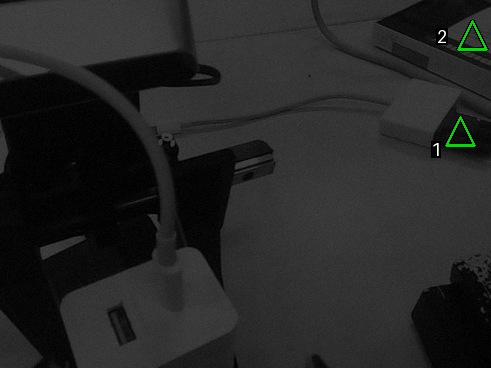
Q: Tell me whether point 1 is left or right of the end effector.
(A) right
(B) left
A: A
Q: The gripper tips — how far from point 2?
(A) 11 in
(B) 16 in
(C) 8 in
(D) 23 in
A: B
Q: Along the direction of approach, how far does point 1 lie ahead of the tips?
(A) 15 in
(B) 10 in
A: B
